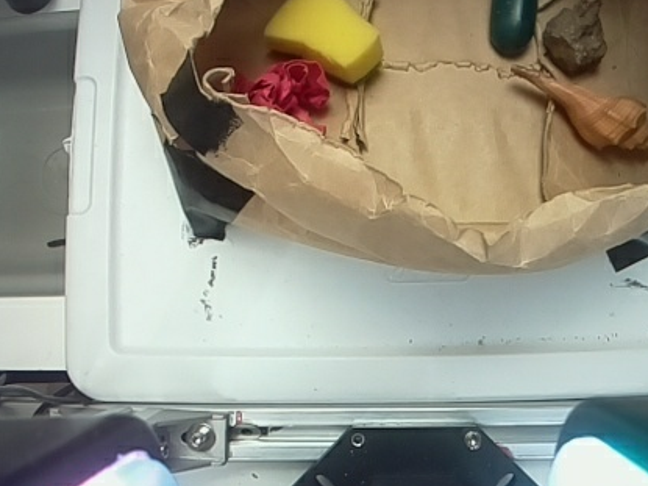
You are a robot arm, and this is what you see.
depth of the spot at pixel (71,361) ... 29.8 centimeters
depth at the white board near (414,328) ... 28.5 centimeters
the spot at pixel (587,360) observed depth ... 27.5 centimeters
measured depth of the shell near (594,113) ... 26.3 centimeters
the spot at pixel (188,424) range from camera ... 28.8 centimeters
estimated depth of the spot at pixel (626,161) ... 27.5 centimeters
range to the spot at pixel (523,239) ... 16.5 centimeters
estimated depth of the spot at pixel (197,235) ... 29.8 centimeters
